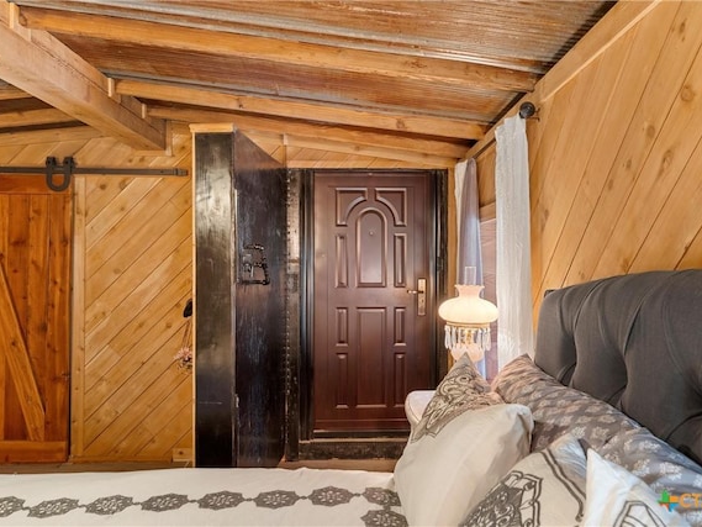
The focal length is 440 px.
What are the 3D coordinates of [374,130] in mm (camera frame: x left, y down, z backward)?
(-161, -900, -2957)

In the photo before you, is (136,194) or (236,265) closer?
(236,265)

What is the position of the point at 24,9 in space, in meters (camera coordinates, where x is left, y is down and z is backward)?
(1.29, -1.00, -1.78)

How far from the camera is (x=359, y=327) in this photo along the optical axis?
340cm

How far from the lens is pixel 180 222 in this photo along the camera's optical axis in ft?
10.7

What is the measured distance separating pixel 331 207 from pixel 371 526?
2575 mm

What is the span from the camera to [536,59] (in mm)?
1725

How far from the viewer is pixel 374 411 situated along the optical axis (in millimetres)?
3378

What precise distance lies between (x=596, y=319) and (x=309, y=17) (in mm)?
1429

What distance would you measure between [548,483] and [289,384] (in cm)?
290

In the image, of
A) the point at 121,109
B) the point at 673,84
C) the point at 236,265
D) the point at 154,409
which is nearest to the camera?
the point at 673,84

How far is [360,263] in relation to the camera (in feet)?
11.1

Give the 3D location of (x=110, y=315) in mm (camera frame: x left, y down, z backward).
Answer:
(1745, 376, -3260)

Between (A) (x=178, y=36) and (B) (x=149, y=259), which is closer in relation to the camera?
(A) (x=178, y=36)

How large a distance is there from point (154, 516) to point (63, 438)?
8.64 feet

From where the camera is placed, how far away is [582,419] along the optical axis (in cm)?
84

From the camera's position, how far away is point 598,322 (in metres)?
1.01

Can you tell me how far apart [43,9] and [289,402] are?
2720 millimetres

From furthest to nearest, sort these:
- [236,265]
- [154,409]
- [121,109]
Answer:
[154,409] → [121,109] → [236,265]

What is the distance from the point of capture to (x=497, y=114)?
2367 millimetres

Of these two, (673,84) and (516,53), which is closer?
(673,84)

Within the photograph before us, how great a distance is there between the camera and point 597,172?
4.61 ft

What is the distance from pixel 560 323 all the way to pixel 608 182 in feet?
1.58
